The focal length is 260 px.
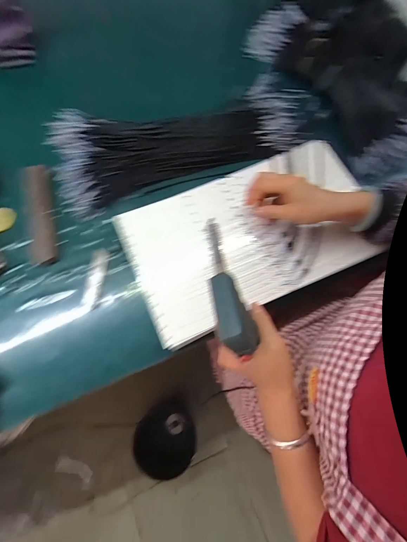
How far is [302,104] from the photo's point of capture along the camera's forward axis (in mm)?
556

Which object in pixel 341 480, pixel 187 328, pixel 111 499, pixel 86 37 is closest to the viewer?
pixel 341 480

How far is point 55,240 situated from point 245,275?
342 millimetres

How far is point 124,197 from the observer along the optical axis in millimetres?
499

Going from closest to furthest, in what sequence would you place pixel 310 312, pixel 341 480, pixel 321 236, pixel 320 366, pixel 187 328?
pixel 341 480, pixel 320 366, pixel 187 328, pixel 321 236, pixel 310 312

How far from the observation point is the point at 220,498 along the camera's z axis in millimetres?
1041

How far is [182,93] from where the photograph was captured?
0.741 m

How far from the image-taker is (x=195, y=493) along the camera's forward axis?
1045 millimetres

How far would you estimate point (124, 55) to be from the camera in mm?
657

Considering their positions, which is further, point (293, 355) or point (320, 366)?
point (293, 355)

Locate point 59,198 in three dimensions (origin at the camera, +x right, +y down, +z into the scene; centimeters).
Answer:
(-26.2, -13.3, 47.5)

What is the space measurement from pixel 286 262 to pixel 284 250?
22 millimetres

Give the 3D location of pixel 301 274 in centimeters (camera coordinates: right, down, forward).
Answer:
(15.8, 0.5, 42.2)

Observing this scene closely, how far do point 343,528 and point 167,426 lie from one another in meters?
0.888

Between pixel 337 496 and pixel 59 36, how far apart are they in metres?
1.003

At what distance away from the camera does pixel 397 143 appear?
0.498m

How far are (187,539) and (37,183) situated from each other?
4.227 feet

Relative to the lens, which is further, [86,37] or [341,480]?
[86,37]

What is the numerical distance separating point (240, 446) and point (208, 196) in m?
1.113

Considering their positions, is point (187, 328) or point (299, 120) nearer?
point (187, 328)

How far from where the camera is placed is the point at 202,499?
1.038m

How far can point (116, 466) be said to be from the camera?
0.995m

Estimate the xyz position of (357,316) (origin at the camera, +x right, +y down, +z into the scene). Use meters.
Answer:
(0.175, 0.051, 0.295)
